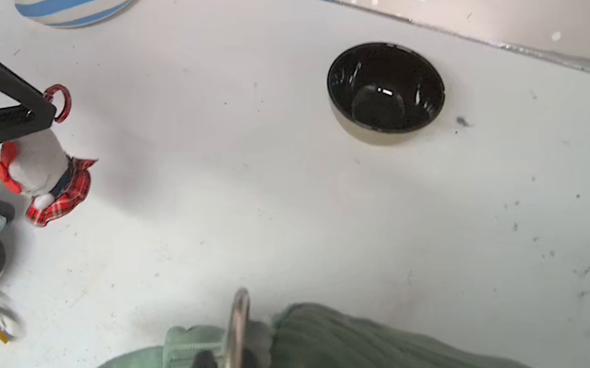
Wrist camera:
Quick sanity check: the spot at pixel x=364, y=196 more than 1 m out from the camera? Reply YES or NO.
NO
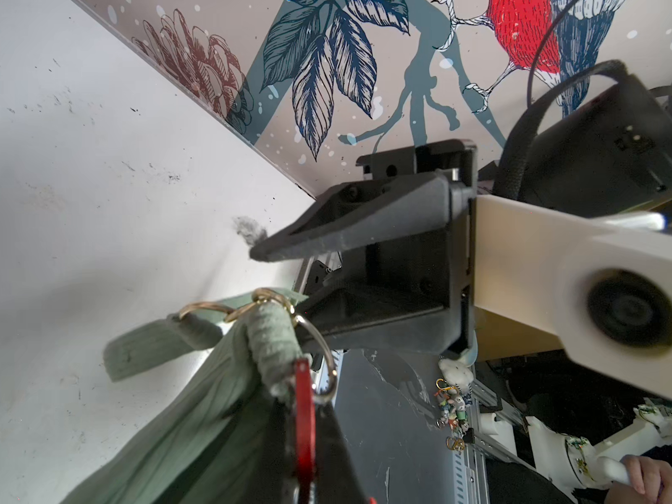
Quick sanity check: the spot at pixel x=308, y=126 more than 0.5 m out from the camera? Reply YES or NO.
YES
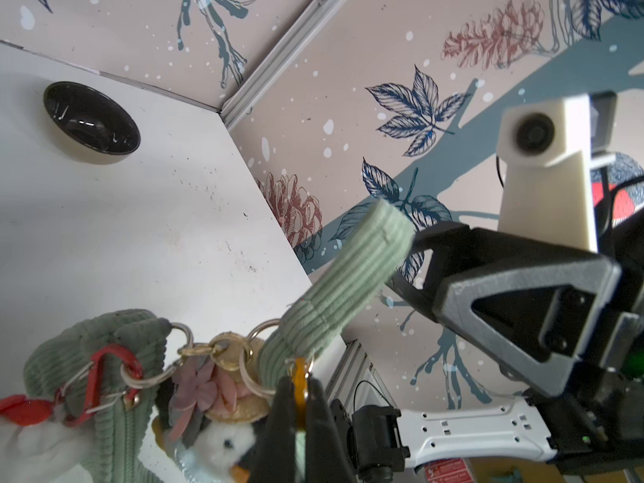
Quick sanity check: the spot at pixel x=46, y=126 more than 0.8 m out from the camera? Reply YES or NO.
NO
